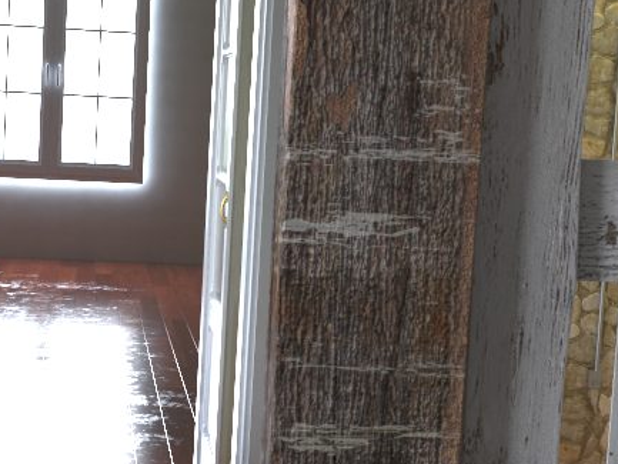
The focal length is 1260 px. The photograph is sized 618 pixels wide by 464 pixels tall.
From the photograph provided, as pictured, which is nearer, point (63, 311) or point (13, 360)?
point (13, 360)

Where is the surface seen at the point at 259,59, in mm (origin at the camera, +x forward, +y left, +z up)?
(3409, 135, 467)

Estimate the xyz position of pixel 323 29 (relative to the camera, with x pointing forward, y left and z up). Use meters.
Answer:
(1.12, -0.01, 0.18)

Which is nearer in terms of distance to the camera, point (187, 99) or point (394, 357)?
point (394, 357)

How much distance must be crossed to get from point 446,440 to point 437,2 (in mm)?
401

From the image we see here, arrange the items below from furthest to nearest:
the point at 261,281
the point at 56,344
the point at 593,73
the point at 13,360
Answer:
the point at 56,344
the point at 13,360
the point at 593,73
the point at 261,281

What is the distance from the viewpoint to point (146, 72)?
34.9ft

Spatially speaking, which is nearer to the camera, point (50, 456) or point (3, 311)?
point (50, 456)

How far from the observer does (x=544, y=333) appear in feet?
4.03

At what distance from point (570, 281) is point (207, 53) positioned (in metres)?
9.77

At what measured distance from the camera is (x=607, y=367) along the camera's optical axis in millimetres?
5029

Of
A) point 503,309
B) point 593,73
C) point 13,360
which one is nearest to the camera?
point 503,309

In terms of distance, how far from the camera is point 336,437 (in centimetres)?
116

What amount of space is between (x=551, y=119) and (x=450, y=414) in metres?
0.29

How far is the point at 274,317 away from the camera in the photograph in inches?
45.6

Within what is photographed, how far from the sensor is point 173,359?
273 inches

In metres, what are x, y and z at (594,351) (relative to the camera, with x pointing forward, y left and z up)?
(5.02, -1.12, -0.47)

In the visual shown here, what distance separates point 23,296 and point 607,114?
5.02m

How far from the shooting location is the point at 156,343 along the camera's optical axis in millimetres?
7352

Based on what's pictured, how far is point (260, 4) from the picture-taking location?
134 inches

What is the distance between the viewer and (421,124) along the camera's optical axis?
3.75 ft

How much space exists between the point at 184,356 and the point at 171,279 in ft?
9.80

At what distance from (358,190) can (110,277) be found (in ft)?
29.1
